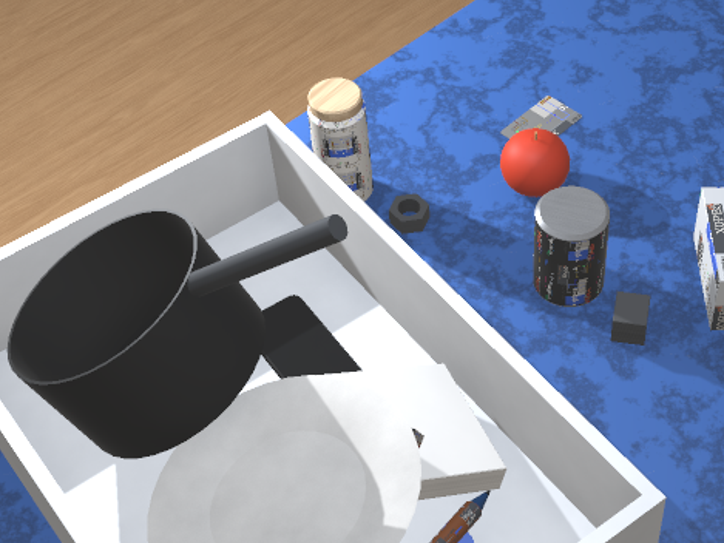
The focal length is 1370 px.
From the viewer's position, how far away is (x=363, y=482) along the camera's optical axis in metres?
1.151

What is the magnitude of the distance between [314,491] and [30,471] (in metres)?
0.240

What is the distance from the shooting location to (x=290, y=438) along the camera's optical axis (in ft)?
3.943

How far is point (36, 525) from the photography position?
50.56 inches

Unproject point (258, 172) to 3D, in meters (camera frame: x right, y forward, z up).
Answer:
(-0.110, 1.479, 0.107)

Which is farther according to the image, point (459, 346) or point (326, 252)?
point (326, 252)

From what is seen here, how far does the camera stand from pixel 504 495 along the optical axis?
1.260 meters

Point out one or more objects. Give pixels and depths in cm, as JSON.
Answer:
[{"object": "block", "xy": [630, 318], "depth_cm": 134.4}, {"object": "pot", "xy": [169, 357], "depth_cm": 116.8}]

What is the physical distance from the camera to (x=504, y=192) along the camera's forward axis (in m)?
1.515

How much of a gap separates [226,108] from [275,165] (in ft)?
4.930

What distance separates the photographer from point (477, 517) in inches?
47.85

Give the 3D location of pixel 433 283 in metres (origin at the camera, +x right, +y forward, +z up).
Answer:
(0.066, 1.280, -0.011)

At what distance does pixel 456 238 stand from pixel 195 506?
44.9 cm

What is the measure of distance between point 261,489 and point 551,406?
258 millimetres

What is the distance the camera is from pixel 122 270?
1332 millimetres

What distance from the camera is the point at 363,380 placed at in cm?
127.1
